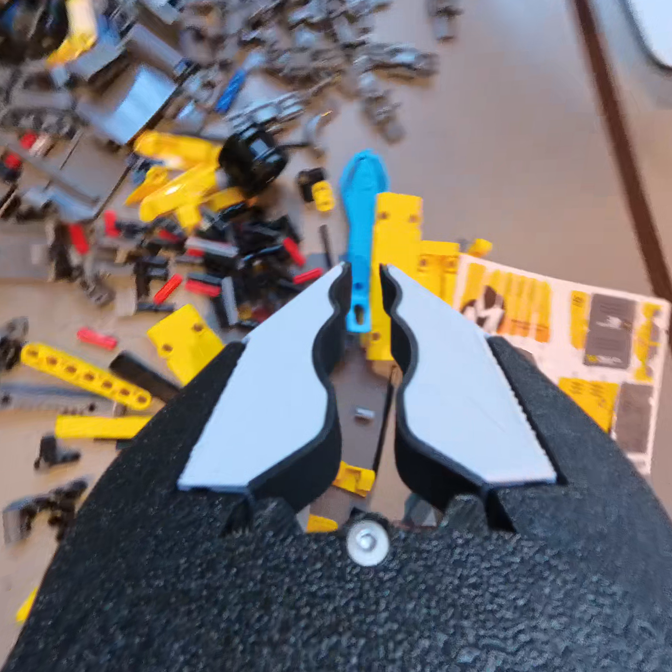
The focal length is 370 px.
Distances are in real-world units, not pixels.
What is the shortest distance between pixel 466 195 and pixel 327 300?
152 millimetres

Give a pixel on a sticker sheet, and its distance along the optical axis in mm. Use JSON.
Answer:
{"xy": [598, 332], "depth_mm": 241}

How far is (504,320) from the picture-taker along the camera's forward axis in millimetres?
217

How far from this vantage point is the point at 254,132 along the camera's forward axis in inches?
6.45

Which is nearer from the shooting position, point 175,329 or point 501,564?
point 501,564

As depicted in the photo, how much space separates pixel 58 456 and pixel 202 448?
6.16 inches

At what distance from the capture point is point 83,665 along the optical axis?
4.7 cm

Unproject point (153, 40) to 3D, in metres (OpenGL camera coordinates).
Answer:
(-0.079, 0.131, -0.160)

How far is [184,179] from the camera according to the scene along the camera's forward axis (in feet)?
0.597

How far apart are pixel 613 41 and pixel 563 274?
0.543 feet

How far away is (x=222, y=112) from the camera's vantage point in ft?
0.604

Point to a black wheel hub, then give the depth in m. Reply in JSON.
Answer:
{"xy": [254, 160], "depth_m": 0.163}

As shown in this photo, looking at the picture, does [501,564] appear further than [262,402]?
No

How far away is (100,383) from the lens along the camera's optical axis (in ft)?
0.603

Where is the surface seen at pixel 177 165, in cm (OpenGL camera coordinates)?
(-7.5, 8.5, -18.2)

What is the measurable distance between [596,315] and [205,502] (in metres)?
0.270

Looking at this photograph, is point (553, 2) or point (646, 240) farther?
point (646, 240)

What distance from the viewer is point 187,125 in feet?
0.593

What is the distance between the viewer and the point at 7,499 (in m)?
0.190
